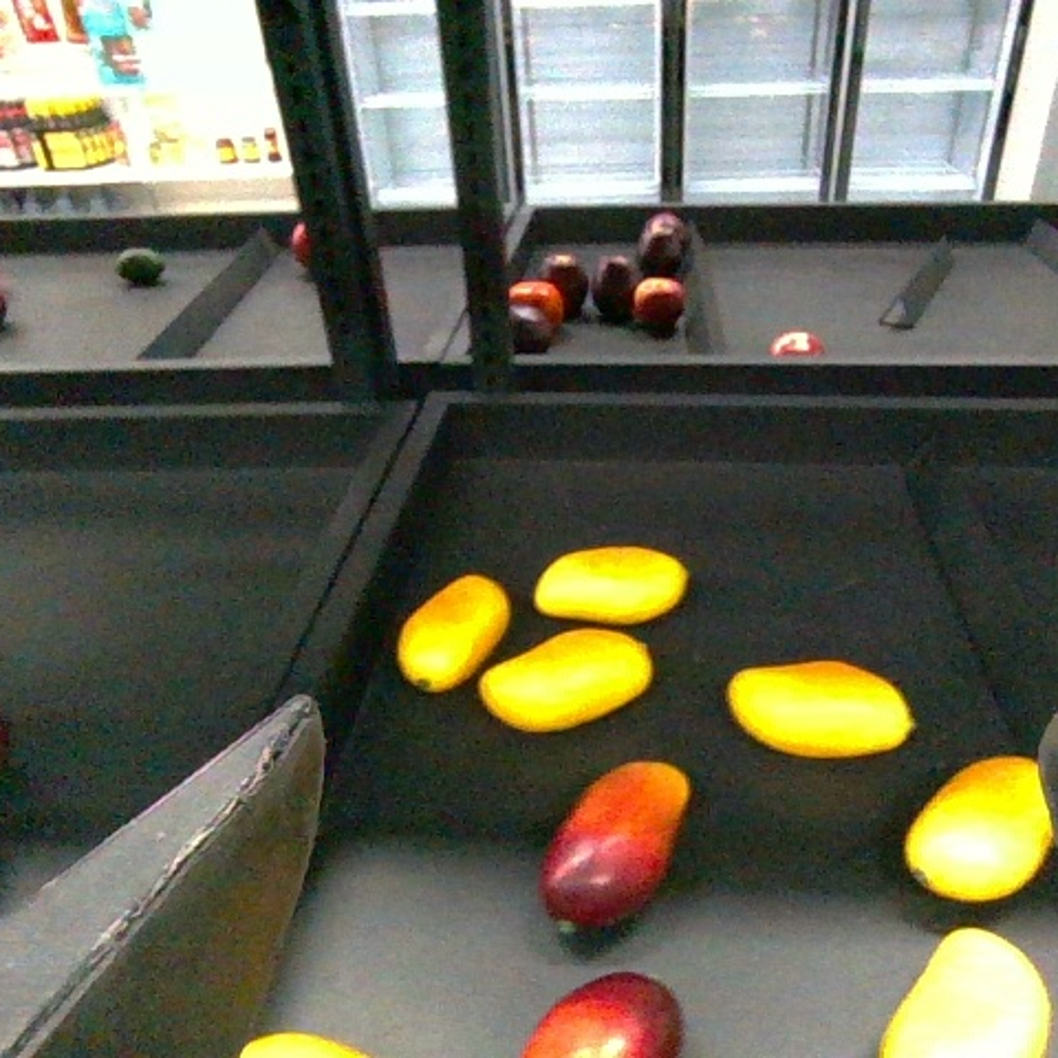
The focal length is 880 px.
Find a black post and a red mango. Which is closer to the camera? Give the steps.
Black post: at (325, 199), depth ≈ 82.4 cm
Red mango: at (613, 843), depth ≈ 50.6 cm
Comparison: 50.6 < 82.4
Closer: red mango
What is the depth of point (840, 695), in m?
0.606
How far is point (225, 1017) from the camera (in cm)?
8.0
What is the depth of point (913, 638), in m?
0.720
